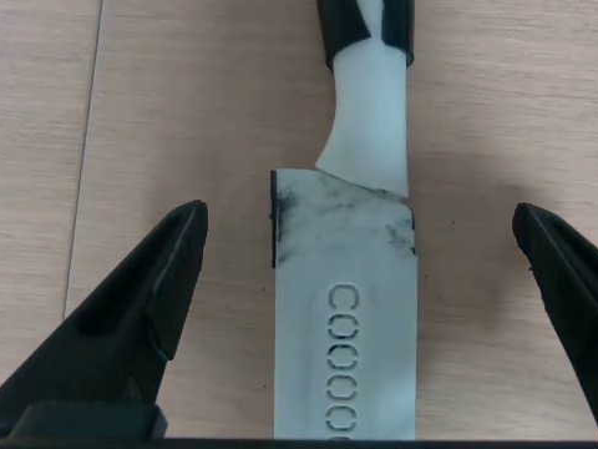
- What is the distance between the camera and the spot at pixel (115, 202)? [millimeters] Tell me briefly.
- Roughly 169 mm.
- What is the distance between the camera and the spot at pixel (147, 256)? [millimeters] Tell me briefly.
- Roughly 109 mm.
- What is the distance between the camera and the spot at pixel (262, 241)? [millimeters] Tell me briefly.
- Roughly 162 mm.
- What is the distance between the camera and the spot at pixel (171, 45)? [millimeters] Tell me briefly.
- Roughly 177 mm.
